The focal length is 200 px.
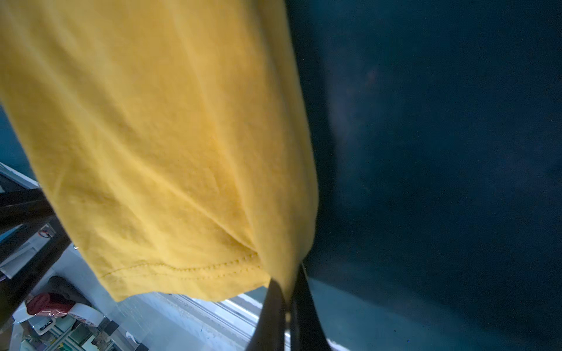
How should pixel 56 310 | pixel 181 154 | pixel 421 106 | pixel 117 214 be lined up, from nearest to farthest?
pixel 421 106 < pixel 181 154 < pixel 117 214 < pixel 56 310

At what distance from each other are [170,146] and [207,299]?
0.085 meters

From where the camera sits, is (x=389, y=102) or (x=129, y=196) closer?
(x=389, y=102)

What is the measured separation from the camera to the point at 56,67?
0.069 meters

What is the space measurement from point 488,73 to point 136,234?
144mm

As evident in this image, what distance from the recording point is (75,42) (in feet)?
0.206

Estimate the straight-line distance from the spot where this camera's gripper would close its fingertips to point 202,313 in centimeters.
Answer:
14.9

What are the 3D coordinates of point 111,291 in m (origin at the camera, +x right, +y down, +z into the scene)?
(-0.105, 0.074, 0.122)

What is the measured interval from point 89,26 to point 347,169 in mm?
86

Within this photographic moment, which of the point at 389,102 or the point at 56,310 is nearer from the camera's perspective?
the point at 389,102

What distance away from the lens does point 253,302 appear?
0.133 metres

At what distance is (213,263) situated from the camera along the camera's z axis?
0.318 ft

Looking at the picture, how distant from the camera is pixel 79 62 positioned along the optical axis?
6.6 centimetres

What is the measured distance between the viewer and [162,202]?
0.085m

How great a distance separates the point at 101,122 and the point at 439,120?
0.347 feet

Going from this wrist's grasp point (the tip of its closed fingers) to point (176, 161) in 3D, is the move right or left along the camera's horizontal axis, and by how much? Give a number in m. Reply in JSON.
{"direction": "left", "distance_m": 0.036}

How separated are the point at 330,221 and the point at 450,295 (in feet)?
0.152

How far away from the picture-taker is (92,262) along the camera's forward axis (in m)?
0.113

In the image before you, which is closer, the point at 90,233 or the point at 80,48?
the point at 80,48

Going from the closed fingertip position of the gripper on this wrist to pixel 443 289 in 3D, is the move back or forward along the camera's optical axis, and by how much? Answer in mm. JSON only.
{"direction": "back", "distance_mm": 26}

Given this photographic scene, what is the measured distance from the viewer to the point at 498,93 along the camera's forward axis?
41mm

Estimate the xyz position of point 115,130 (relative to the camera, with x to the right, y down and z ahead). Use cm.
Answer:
(-5.9, -1.2, 7.0)

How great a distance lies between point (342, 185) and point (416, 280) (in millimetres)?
44

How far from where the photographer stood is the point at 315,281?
0.095m

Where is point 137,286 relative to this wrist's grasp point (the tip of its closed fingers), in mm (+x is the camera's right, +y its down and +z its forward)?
(-87, 19, 26)

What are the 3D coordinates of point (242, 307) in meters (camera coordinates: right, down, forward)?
(-0.028, 0.098, 0.145)

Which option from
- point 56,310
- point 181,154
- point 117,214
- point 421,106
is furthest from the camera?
point 56,310
